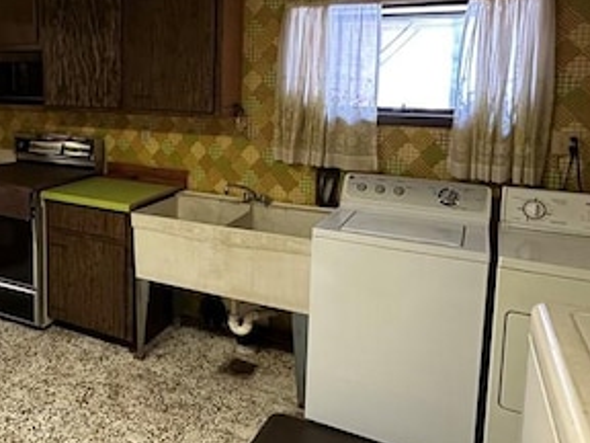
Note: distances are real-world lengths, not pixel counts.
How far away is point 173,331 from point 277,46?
1.91 metres

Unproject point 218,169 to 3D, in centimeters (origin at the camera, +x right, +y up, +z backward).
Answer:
(-51, 35, -339)

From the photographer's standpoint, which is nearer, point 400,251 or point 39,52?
point 400,251

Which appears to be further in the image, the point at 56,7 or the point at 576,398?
the point at 56,7

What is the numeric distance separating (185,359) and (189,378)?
0.19m

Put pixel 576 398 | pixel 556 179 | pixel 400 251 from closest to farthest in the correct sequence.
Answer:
pixel 576 398, pixel 400 251, pixel 556 179

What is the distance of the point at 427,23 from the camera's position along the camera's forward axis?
2.89m

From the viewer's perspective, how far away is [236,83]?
3.14 meters

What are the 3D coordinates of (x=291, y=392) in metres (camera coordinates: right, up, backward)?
(-0.06, -0.86, -2.98)

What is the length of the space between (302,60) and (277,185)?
0.76 m

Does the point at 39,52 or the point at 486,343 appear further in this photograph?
the point at 39,52

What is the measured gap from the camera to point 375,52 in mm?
2912

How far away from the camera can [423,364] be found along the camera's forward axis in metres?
2.47

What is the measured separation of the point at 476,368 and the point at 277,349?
1.29 meters

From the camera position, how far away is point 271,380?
3.08 m

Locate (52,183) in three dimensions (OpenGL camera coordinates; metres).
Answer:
(-1.57, 0.24, -3.22)

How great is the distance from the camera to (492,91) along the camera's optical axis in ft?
9.10

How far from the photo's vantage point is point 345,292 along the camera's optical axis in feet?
8.18

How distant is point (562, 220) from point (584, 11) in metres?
0.97

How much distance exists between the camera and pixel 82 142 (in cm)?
357

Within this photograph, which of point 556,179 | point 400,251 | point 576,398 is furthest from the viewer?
point 556,179

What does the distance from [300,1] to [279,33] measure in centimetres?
22

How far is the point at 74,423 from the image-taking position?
8.25ft
